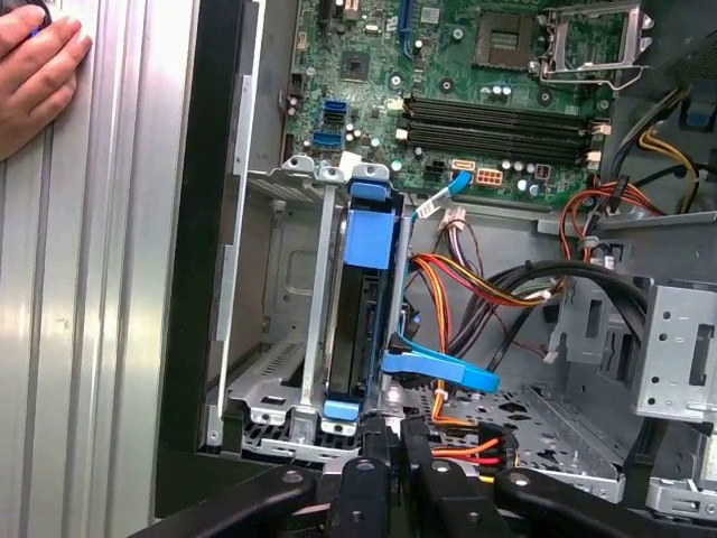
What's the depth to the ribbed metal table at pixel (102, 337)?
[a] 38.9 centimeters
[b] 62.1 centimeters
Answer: a
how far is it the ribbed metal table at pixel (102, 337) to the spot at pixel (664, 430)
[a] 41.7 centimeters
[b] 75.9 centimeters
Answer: a
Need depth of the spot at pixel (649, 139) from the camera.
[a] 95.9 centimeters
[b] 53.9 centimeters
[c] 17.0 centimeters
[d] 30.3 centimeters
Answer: d
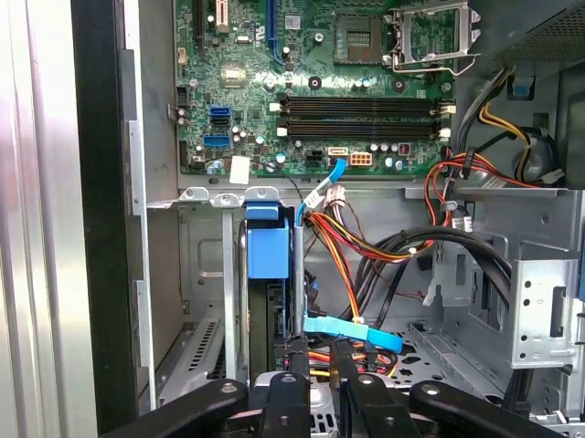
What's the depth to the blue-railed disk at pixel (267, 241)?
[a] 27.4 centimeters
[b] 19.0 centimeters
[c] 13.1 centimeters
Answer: b
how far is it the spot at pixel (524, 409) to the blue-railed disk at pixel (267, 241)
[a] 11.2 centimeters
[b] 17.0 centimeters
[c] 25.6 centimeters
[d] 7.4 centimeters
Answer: b
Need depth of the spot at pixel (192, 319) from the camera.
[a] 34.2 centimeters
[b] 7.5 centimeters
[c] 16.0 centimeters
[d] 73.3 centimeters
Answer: a
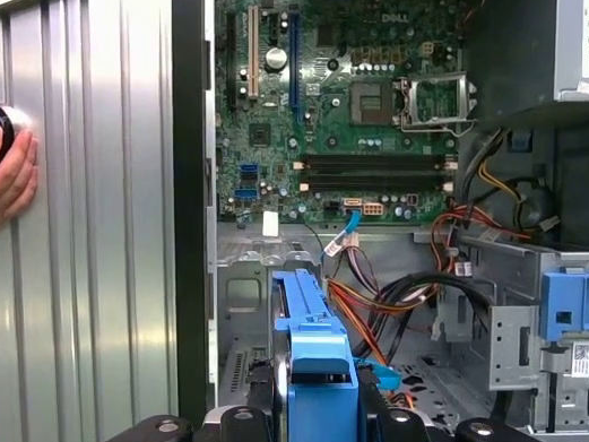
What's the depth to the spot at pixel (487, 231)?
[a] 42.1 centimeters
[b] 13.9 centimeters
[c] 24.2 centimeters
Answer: a
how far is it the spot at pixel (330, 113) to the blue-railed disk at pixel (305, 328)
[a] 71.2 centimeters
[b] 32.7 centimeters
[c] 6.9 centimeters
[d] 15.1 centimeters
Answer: b
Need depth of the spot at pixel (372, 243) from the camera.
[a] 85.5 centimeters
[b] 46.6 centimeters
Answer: b
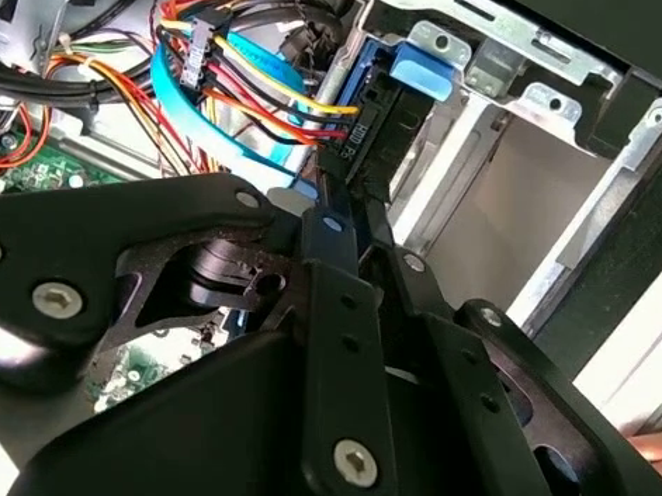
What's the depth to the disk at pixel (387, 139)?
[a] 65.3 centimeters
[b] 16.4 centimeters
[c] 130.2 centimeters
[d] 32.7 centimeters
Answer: b
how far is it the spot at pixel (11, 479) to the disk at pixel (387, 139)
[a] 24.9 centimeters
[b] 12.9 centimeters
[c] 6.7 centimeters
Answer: b
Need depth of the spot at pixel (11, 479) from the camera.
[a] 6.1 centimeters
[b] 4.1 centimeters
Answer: a
